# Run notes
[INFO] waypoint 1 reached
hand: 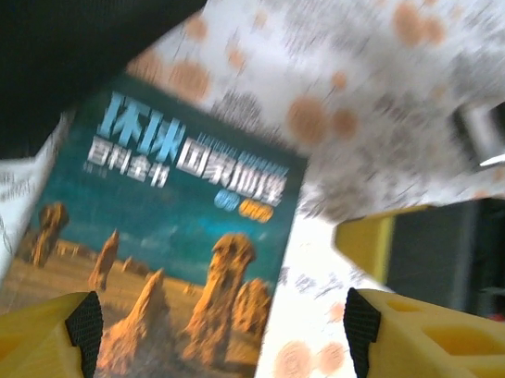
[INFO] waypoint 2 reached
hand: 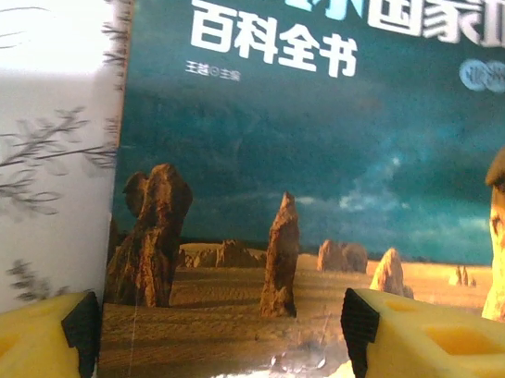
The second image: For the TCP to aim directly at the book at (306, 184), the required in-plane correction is 0.9 inches to the right and 1.0 inches up.
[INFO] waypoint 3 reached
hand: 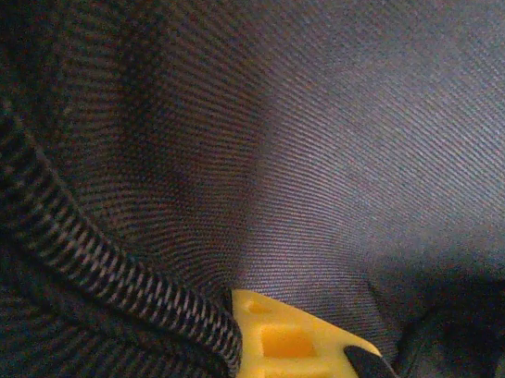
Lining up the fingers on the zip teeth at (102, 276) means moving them 0.7 inches to the left and 1.4 inches up.
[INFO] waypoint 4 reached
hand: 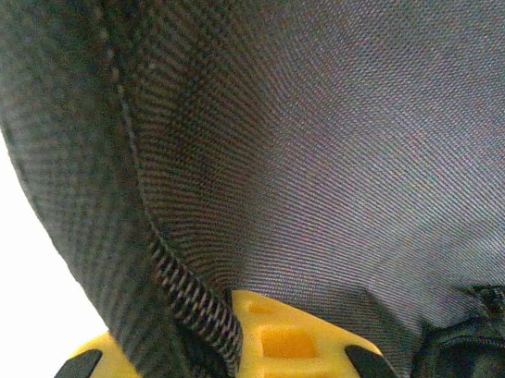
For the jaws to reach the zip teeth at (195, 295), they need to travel 0.2 inches to the left, 1.1 inches up and 0.9 inches back.
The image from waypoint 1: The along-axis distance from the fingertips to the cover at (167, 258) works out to 4.4 inches.
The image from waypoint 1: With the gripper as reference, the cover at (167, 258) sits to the left.
